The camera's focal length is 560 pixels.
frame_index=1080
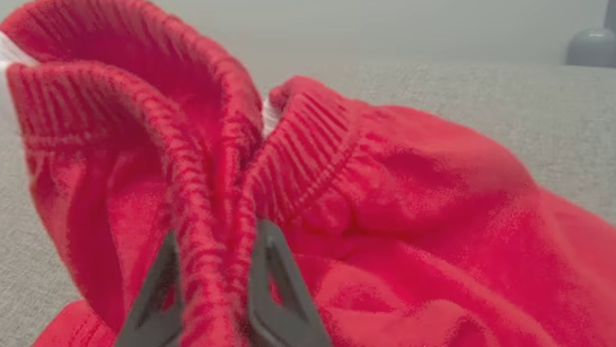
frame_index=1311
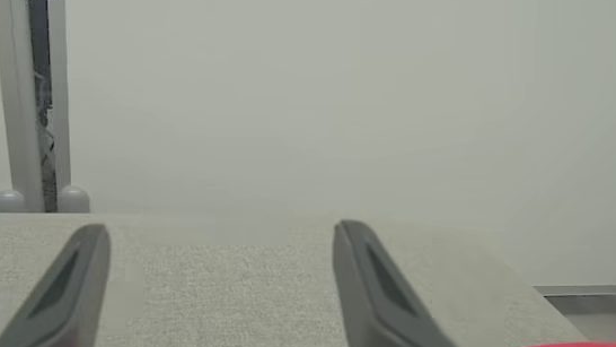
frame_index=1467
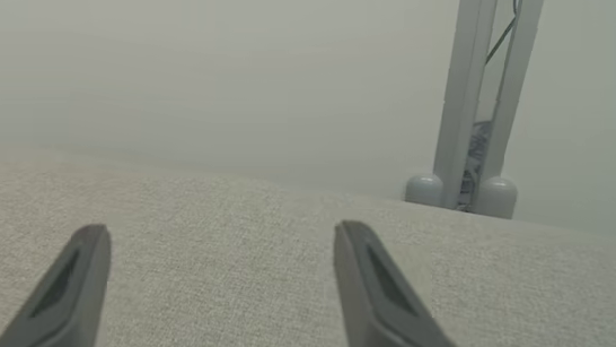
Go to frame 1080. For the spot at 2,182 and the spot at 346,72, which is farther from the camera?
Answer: The spot at 346,72
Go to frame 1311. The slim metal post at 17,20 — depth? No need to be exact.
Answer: 0.57 m
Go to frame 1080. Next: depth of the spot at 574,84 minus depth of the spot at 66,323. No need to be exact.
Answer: 0.11 m
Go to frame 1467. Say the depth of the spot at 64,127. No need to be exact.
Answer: 0.75 m
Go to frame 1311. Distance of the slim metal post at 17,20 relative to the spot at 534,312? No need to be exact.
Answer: 0.56 m
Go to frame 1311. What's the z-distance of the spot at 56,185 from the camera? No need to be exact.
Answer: 0.67 m
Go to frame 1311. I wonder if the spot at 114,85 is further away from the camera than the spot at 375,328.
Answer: Yes
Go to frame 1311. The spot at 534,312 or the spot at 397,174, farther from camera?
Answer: The spot at 397,174
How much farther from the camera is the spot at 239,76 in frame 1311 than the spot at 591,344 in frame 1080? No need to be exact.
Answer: 0.53 m
